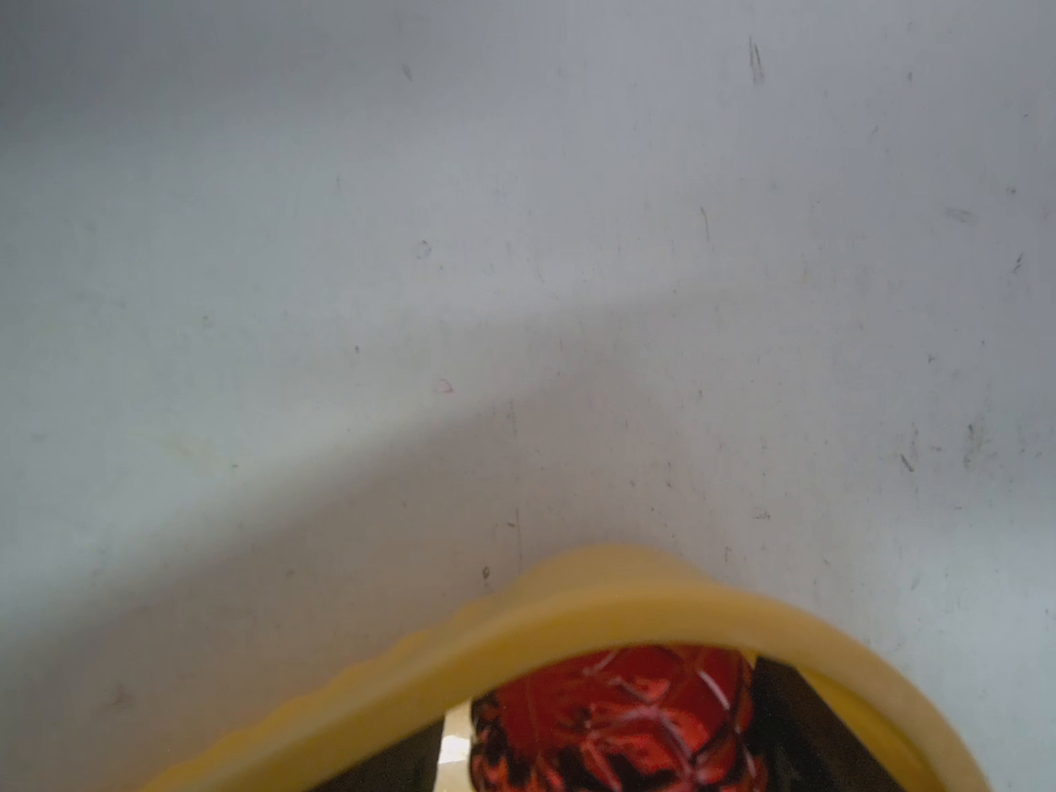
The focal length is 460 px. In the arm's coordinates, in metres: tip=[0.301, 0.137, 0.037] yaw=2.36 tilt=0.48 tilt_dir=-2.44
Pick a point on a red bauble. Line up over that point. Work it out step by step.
Red bauble: pixel (622, 724)
Spot straight below the gripper: (578, 680)
Offset right in the picture ~ 0.005 m
Offset up in the picture ~ 0.005 m (as if seen from straight overhead; perspective puts the point's pixel below the landing spot)
Picture right, in the arm's axes = (cos(yaw), sin(yaw)) = (cos(2.36), sin(2.36)) = (-0.710, 0.704)
Picture up, in the arm's axes = (-sin(yaw), cos(yaw)) = (-0.704, -0.710)
Move = offset right * picture right + offset up * picture up = 0.005 * (-0.710, 0.704) + 0.005 * (-0.704, -0.710) = (-0.007, 0.000) m
Target = tip + move = (0.301, 0.137) + (-0.007, 0.000) = (0.294, 0.137) m
Length of the move = sqrt((-0.007)**2 + 0.000**2) = 0.007 m
Lined up to begin with (within 0.02 m)? 0.007 < 0.02, so yes
